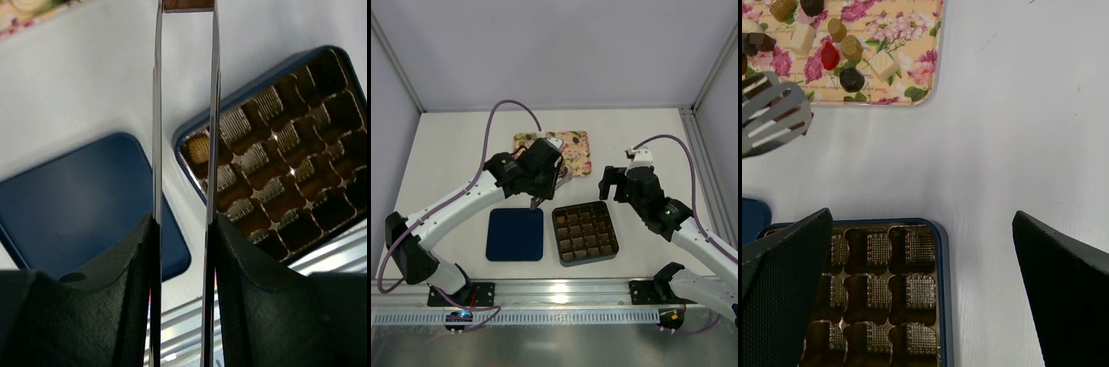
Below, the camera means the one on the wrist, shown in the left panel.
The lateral move that lines the hand up with the flat blue lid seen at [75, 206] is 12 centimetres to the left.
Along the gripper's pointing direction, the dark gridded box seen at [293, 153] lies ahead of the fingertips by 15 centimetres.
To bring the tool in line with the dark gridded box seen at [293, 153], nudge it right.
